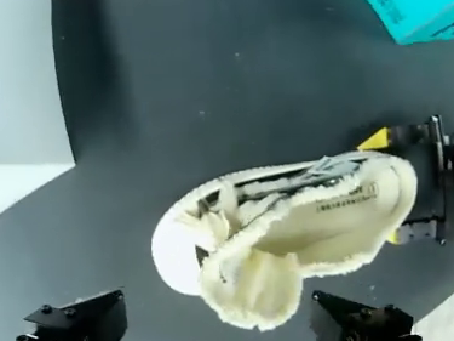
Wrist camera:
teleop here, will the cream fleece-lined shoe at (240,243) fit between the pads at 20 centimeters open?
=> Yes
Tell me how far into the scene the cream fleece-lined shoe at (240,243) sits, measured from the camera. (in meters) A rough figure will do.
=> 0.17 meters
